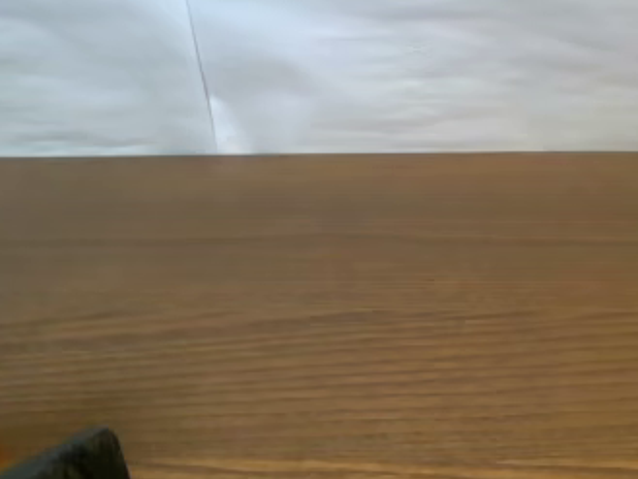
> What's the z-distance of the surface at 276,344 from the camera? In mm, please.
405 millimeters
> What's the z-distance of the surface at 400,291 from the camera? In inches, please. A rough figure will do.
17 inches
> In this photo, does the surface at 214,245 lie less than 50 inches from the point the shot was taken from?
yes
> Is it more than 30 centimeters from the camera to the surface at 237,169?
yes
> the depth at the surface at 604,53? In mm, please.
555 millimeters
